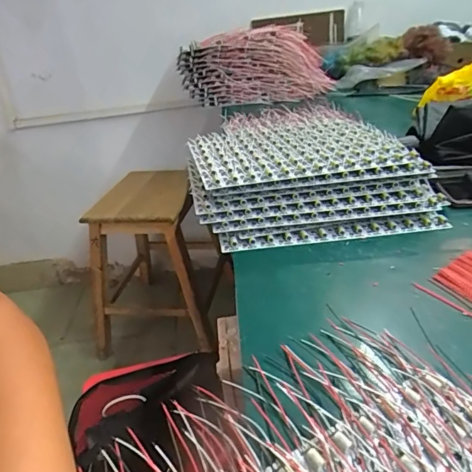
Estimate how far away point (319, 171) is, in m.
0.60
